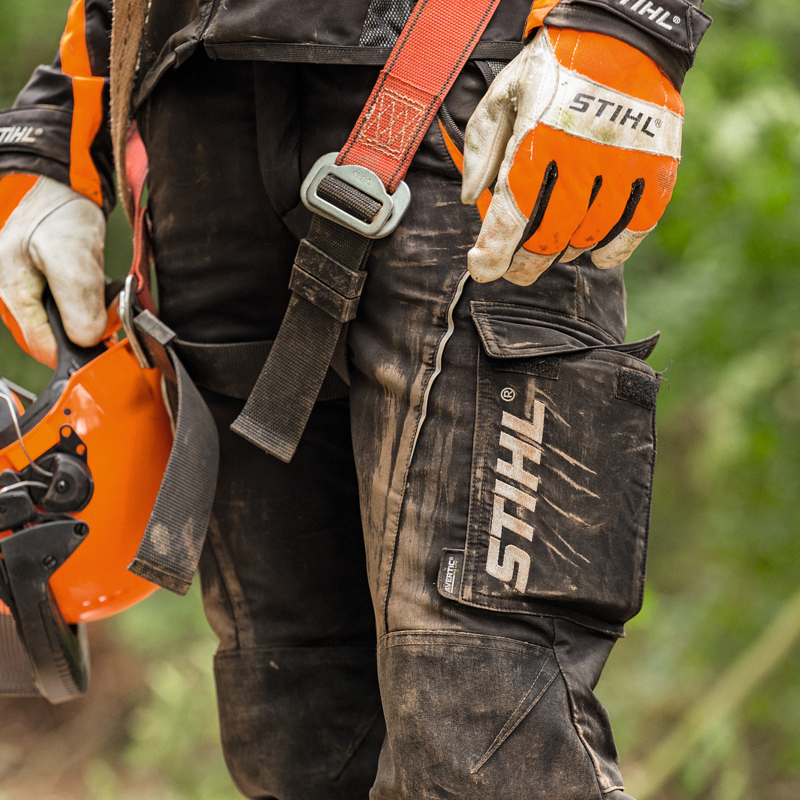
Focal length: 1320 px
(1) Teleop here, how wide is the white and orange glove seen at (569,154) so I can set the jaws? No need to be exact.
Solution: Around 0.13 m.
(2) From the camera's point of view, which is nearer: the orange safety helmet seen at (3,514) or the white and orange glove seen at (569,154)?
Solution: The white and orange glove.
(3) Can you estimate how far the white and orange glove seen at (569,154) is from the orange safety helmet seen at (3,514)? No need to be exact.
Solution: Around 0.48 m.
